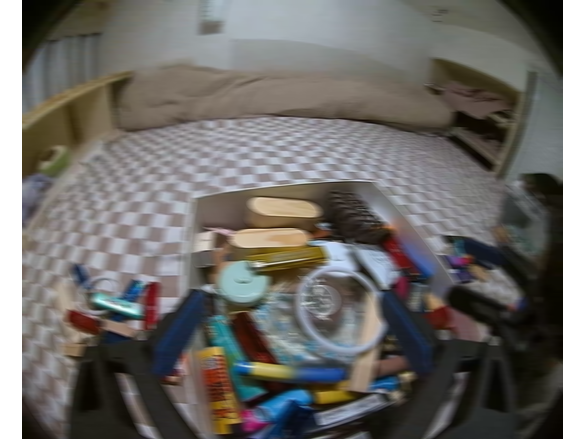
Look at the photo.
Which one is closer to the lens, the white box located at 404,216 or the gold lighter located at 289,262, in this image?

The gold lighter.

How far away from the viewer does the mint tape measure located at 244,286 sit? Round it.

Roughly 0.19 m.

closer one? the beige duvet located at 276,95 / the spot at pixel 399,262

The spot at pixel 399,262.

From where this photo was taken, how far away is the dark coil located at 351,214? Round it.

Roughly 0.23 m.

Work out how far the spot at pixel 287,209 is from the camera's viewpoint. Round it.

Roughly 0.25 m.

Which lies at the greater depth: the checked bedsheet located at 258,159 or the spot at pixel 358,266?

The checked bedsheet located at 258,159.

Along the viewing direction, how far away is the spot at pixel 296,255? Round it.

Roughly 0.21 m.

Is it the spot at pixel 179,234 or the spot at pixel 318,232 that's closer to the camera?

The spot at pixel 318,232.

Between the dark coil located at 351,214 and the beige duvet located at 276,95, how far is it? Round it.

Roughly 0.83 m.

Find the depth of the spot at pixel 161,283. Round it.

Roughly 0.26 m.

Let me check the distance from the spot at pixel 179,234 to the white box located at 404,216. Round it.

Roughly 0.36 m.

